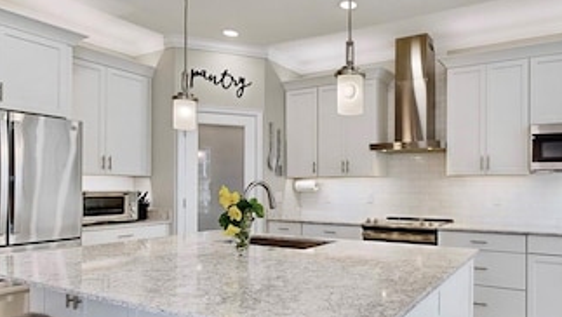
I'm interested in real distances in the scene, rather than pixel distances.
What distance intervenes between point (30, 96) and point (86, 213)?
46.8 inches

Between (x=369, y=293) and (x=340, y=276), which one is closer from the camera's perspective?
(x=369, y=293)

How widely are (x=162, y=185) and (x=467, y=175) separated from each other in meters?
3.12

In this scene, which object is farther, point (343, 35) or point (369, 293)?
point (343, 35)

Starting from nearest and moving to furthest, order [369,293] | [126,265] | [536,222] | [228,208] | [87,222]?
[369,293], [126,265], [228,208], [536,222], [87,222]

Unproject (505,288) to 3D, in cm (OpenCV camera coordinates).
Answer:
(193, 111, 314)

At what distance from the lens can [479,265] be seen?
3.30 meters

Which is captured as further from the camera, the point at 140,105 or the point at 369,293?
the point at 140,105

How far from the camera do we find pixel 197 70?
471cm

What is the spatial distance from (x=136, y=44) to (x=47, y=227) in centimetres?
230

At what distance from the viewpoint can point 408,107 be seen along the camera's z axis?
13.3 feet

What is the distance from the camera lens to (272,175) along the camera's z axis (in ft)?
16.3

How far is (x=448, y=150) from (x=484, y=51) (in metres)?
1.01

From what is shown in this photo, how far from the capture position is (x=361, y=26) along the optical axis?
3.82 metres

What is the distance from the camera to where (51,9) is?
14.0 feet

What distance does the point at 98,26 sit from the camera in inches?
183

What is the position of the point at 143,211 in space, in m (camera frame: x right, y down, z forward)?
(-1.34, 0.57, 4.69)

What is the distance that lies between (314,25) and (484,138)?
1.91 meters

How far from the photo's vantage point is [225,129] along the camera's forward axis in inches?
189

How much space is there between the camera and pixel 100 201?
14.5ft

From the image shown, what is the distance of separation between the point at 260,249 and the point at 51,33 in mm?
2557

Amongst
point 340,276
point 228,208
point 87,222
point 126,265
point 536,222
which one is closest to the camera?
point 340,276

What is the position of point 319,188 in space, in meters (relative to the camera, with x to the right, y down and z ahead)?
(0.53, 0.39, 5.12)
